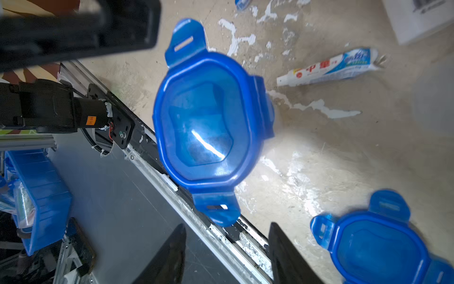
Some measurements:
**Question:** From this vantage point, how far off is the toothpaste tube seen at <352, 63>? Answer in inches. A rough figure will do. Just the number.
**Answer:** 7

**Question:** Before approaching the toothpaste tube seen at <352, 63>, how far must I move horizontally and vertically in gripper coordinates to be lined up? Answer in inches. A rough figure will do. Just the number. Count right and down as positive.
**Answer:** (+5, -3)

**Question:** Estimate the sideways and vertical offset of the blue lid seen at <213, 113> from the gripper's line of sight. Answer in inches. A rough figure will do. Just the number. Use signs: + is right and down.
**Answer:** (+0, -2)

